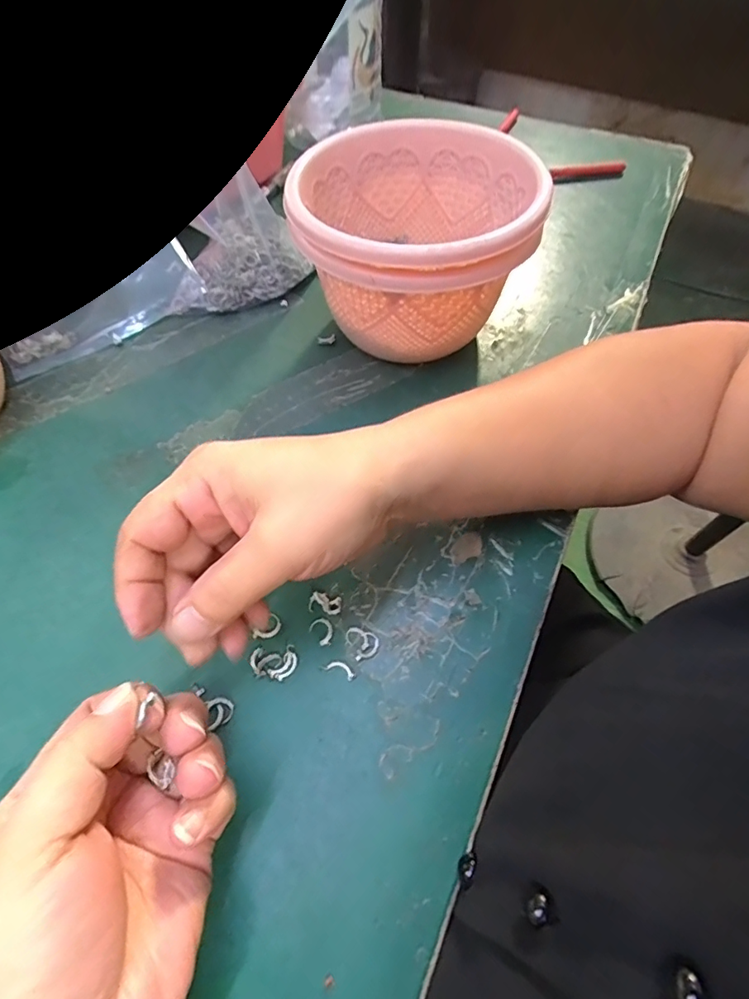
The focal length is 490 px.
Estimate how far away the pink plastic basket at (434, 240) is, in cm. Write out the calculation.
Endpoints: (283, 209), (550, 209)
True span ≈ 17.2 cm
Apparent span = 550 - 283 = 267 px
Distance from the camera = focal length · true span / apparent span = 490 · 17.2 / 267 = 31.6 cm
